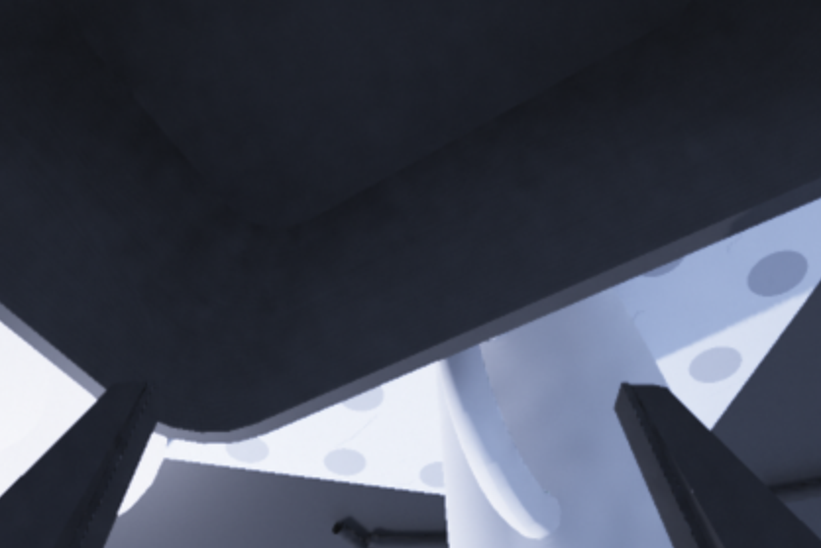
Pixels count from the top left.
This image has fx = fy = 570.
Would lining up on the mug mean heading right?
Options: No | Yes
Yes

Quick one: lateral offset from the jaws to the bin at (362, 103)?
left: 8mm

Which is in closer range of the fingertips, the point at (808, 230) or the point at (293, 303)?
Options: the point at (293, 303) | the point at (808, 230)
the point at (293, 303)

how far ahead along the gripper direction is the mug
Options: 3mm | 6mm | 25mm | 12mm
25mm

Please report the distance between the lens and the bin.
Options: 161mm | 103mm
161mm

